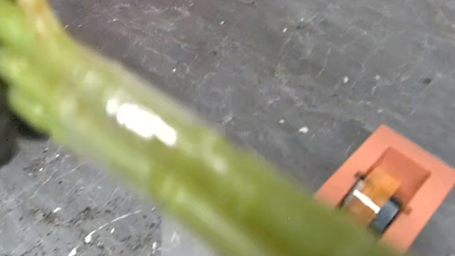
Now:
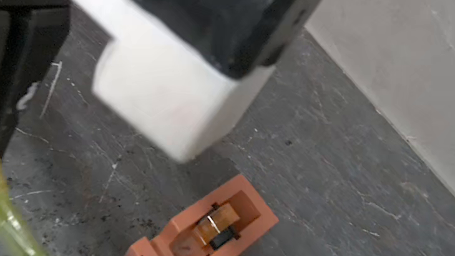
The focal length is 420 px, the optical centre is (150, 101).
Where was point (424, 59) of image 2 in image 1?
out of view
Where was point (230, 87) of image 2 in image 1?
moved
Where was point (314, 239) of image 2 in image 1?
out of view
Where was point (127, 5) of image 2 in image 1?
moved
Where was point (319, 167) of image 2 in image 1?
out of view
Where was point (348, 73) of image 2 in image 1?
out of view
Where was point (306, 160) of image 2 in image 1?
out of view
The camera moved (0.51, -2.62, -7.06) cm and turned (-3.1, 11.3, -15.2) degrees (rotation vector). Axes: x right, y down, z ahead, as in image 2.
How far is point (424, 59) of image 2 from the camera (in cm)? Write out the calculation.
In image 1: out of view, so can't triangulate
Depth ≈ 51.7 cm
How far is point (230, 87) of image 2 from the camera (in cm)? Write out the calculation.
In image 1: it moved, so can't triangulate
Depth ≈ 7.3 cm
